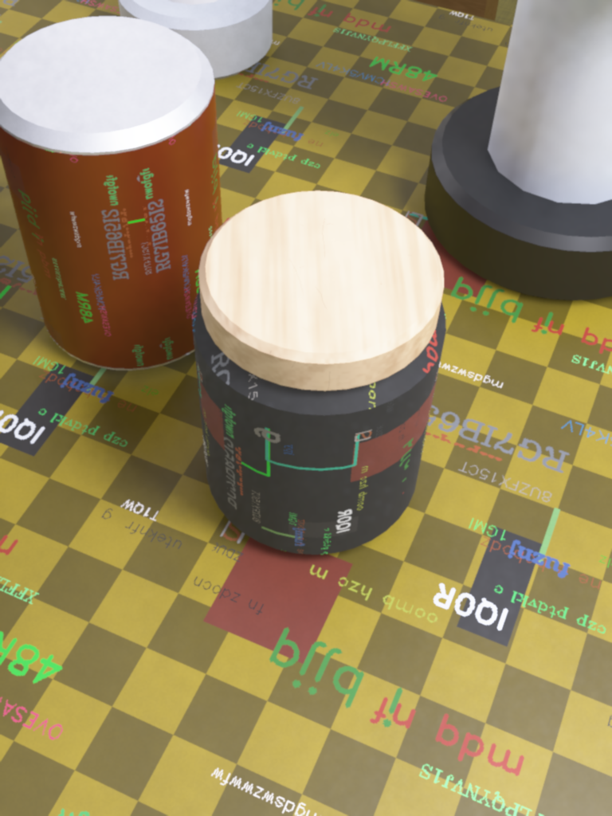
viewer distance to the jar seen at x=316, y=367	26 centimeters
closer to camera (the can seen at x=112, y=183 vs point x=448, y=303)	The can seen at x=112, y=183
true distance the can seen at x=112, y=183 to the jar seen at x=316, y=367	10 centimeters
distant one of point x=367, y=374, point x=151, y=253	Point x=151, y=253
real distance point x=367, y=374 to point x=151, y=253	11 centimeters
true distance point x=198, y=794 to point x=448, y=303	22 centimeters
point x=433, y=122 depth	49 centimeters
